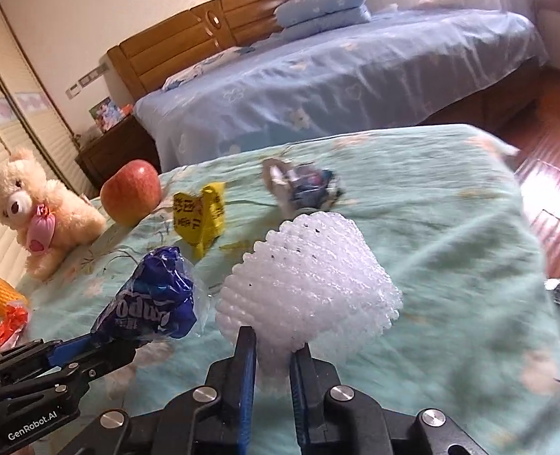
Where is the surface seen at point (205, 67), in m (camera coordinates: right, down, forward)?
(-0.502, -1.128, 1.865)

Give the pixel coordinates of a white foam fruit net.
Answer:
[306, 279]

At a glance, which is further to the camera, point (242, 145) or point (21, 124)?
point (21, 124)

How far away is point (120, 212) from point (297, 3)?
163.5 cm

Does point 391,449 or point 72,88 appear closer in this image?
point 391,449

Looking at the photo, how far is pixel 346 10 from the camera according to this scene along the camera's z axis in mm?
1357

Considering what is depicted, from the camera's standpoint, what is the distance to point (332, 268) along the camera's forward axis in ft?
0.368

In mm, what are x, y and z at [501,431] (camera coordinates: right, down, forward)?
(101, 86, 85)

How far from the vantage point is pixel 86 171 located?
188.0 centimetres

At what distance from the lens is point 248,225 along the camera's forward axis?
28.4 centimetres

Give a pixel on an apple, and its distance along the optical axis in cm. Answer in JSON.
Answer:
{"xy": [131, 191], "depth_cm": 36.1}

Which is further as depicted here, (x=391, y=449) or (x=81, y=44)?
(x=81, y=44)

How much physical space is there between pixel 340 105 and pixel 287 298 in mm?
558

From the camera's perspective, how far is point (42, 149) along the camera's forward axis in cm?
130.9

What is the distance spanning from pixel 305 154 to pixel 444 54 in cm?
65.2

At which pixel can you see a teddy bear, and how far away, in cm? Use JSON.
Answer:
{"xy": [40, 215], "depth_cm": 36.5}

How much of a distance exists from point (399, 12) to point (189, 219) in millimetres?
2055

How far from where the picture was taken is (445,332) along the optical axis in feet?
0.458

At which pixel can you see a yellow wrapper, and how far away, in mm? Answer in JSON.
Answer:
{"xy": [200, 215], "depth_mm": 265}

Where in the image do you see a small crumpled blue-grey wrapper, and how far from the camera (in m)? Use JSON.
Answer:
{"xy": [304, 186], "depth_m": 0.244}

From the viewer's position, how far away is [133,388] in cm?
18.4

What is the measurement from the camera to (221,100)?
555mm
